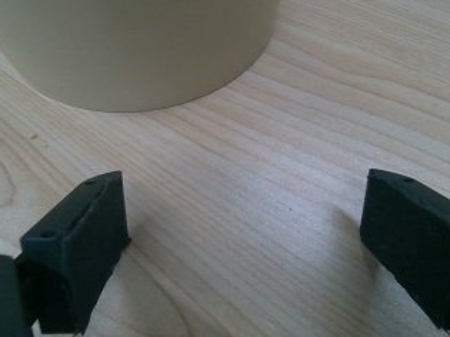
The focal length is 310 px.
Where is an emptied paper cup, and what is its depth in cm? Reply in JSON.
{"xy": [117, 53], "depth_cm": 10.1}
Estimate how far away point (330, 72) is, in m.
0.138
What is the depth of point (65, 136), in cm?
12.2
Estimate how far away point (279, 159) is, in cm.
11.6
